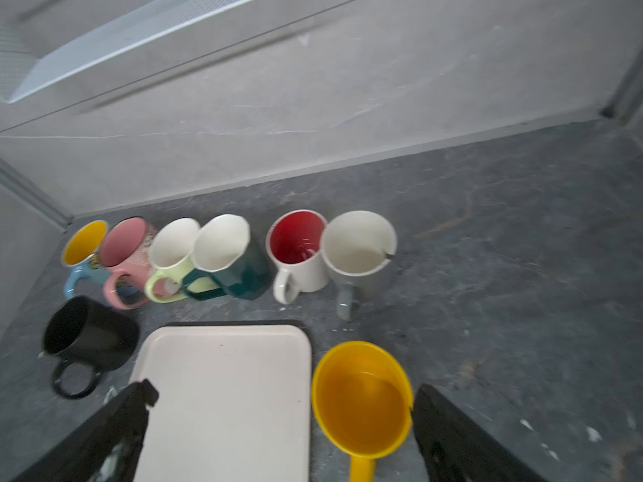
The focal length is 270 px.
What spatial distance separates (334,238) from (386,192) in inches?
7.40

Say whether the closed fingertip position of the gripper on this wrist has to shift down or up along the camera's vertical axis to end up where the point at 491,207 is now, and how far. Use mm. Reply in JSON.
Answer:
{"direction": "up", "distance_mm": 94}

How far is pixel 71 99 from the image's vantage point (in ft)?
1.425

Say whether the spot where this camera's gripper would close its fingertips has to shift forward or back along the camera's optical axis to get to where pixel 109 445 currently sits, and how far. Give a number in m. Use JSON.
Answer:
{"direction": "back", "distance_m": 0.030}

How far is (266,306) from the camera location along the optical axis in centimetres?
40.1

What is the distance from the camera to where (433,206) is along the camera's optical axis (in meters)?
0.443

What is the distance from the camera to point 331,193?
497 millimetres

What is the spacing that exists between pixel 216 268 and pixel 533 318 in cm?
37.5

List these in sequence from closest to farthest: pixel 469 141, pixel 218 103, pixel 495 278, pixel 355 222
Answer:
pixel 355 222 < pixel 495 278 < pixel 218 103 < pixel 469 141

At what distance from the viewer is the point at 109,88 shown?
423 millimetres

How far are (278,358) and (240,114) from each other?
39.2cm

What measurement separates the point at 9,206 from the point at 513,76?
1.066 meters

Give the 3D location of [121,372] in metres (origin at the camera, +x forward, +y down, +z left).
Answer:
(0.384, 0.196, 0.317)

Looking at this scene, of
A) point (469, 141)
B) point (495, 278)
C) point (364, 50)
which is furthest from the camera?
point (469, 141)

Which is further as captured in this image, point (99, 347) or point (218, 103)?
point (218, 103)

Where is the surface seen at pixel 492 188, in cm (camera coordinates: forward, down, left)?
(44.1, -7.2, -24.4)

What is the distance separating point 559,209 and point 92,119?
770mm

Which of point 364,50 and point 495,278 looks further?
point 364,50

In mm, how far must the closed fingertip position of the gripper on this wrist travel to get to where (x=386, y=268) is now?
218

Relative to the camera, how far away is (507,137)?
0.490 meters

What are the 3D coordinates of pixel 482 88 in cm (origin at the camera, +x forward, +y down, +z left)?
(46.9, -22.4, -24.6)

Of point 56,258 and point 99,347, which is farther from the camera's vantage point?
point 56,258

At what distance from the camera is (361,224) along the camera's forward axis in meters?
0.326

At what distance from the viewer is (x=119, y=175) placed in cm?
57.1

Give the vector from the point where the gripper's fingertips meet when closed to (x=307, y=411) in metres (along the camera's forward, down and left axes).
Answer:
(0.221, 0.134, 0.003)

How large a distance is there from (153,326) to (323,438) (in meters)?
0.314

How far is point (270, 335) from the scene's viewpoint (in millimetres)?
371
